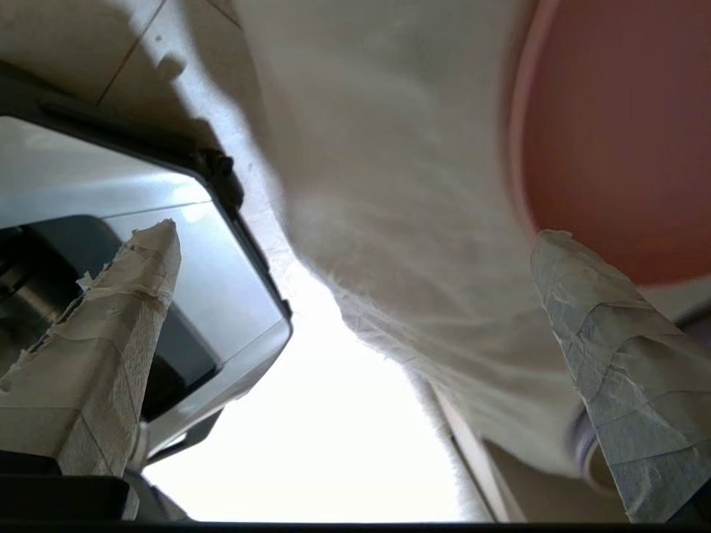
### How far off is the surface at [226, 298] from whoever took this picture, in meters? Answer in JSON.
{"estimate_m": 0.491}

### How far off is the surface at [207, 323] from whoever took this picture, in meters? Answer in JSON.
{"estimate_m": 0.504}

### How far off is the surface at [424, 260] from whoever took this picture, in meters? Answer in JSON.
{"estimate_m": 0.262}

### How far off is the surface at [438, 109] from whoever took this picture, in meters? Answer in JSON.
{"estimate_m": 0.176}

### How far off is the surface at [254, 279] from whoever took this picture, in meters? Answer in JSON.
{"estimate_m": 0.490}

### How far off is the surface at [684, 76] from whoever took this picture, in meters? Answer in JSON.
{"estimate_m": 0.183}

